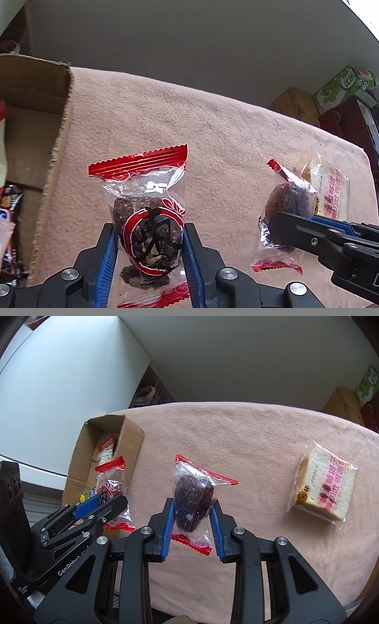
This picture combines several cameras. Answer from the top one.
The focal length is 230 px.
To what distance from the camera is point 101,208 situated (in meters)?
0.182

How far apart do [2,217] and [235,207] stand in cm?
21.4

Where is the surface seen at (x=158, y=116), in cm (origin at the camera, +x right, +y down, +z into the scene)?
(-3.3, -4.0, 24.3)

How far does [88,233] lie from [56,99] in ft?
0.416

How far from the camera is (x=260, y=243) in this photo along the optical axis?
0.467 ft

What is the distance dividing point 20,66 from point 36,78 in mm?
20

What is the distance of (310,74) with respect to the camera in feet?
2.650

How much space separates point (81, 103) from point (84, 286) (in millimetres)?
192

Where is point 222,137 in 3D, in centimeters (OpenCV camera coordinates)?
(3.7, -2.0, 26.8)

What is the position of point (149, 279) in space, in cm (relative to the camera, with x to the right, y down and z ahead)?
(-1.8, 6.1, 10.2)

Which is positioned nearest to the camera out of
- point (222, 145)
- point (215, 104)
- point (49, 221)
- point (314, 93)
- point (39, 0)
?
point (49, 221)

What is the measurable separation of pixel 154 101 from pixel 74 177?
0.393 feet

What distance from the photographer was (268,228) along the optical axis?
5.66 inches

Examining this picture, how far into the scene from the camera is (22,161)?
6.49 inches

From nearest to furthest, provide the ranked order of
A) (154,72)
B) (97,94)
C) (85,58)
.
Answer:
1. (97,94)
2. (85,58)
3. (154,72)

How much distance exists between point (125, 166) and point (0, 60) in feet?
0.519

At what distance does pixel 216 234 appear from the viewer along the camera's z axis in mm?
216

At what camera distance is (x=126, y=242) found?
9.7 centimetres

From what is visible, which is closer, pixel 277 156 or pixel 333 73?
pixel 277 156

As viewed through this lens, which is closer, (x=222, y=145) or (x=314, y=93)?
(x=222, y=145)

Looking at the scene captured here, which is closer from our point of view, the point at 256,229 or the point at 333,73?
the point at 256,229

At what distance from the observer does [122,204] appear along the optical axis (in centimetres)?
10.5

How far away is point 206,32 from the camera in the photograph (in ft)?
2.120
